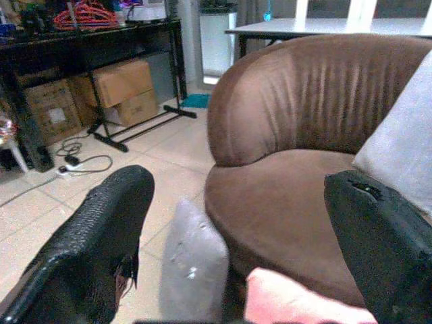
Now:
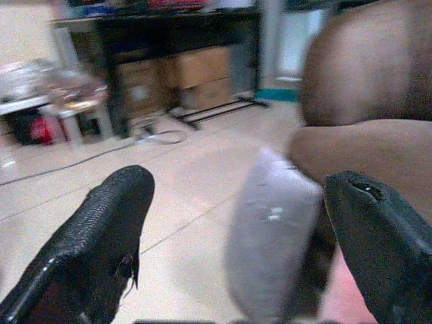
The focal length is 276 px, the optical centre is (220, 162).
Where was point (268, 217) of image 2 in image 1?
[188, 275]
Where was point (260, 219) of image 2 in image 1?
[181, 277]
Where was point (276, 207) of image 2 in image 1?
[193, 266]
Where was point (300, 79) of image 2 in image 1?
[208, 128]
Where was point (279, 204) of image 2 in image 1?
[195, 263]
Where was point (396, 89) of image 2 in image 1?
[291, 125]
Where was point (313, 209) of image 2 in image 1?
[223, 265]
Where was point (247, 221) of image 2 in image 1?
[171, 277]
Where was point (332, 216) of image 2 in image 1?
on the gripper
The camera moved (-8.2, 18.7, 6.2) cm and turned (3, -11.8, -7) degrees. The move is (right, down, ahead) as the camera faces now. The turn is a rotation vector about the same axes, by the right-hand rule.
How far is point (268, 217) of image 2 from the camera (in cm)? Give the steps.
Same point in image 1: (188, 275)
Lens distortion: small
Without the rotation = (188, 275) rotated by (-3, 11.8, 7) degrees = (230, 290)
Parallax in y = 290 - 217 = 73 px
Pixels from centre = 290 - 162 = 128 px
Depth = (focal length · move down - pixels from centre · move ahead) / parallax = (276 · 18.7 - 128 · 6.2) / 73 = (5161.2 - 793.6) / 73 = 4367.6 / 73 = 59.8 cm
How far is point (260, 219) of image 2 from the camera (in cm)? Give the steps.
Same point in image 1: (181, 277)
Lens distortion: small
Without the rotation = (181, 277) rotated by (-3, 11.8, 7) degrees = (223, 290)
Parallax in y = 290 - 219 = 71 px
Pixels from centre = 290 - 162 = 128 px
Depth = (focal length · move down - pixels from centre · move ahead) / parallax = (276 · 18.7 - 128 · 6.2) / 71 = (5161.2 - 793.6) / 71 = 4367.6 / 71 = 61.5 cm
